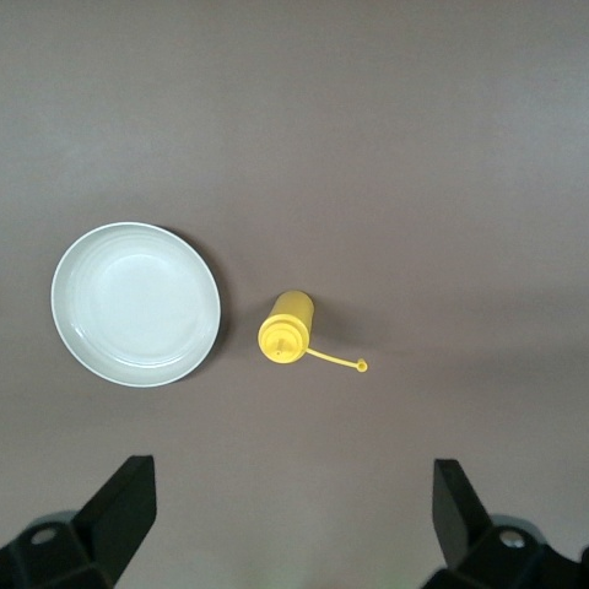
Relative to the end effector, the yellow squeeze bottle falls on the left.
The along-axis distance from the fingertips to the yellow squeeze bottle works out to 265mm.
